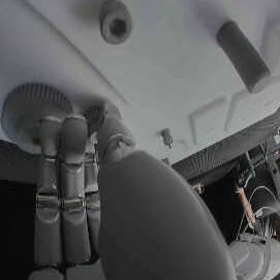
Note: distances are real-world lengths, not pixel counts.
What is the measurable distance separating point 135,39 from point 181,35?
1.14 inches

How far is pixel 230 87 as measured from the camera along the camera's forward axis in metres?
0.14

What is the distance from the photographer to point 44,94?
0.08 m

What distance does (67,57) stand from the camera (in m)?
0.07

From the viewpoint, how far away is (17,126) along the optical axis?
0.269ft

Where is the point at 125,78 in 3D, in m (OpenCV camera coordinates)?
(-0.010, -0.034, 0.094)

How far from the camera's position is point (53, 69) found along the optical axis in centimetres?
7.7

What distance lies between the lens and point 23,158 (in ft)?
0.45

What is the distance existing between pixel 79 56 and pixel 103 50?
0.02 metres

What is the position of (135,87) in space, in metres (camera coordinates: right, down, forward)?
(-0.003, -0.033, 0.106)

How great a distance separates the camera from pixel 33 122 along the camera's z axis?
3.29 inches

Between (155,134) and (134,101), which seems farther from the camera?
(155,134)

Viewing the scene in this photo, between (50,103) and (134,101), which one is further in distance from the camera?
(134,101)

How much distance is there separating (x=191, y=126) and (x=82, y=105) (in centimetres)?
14.7

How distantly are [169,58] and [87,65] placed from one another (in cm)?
5.4

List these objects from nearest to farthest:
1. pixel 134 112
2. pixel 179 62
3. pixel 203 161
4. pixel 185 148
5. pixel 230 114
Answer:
1. pixel 179 62
2. pixel 134 112
3. pixel 230 114
4. pixel 185 148
5. pixel 203 161

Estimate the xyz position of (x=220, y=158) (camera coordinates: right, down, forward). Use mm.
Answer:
(320, 50, 500)

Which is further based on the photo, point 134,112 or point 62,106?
point 134,112

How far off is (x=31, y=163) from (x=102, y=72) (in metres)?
0.15

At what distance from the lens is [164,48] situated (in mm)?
84

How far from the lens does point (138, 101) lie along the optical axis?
0.12m

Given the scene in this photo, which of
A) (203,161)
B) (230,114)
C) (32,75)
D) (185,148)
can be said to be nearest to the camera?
(32,75)
